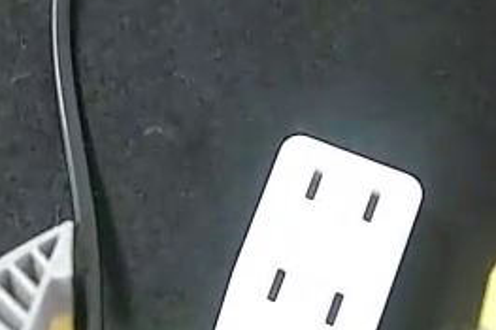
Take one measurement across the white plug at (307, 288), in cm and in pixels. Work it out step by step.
True span ~ 2.9 cm
Endpoints: (236, 261), (380, 317)
Apparent span = sqrt((380 - 236)**2 + (317 - 261)**2) = 155 px
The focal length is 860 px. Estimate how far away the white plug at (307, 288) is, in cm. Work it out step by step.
Depth = focal length * true span / apparent span = 860 * 2.9 / 155 = 16.1 cm
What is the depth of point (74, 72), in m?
0.203
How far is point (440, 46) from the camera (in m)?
0.196
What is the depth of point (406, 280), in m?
0.182
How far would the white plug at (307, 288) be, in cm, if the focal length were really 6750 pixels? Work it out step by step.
Depth = focal length * true span / apparent span = 6750 * 2.9 / 155 = 126.3 cm
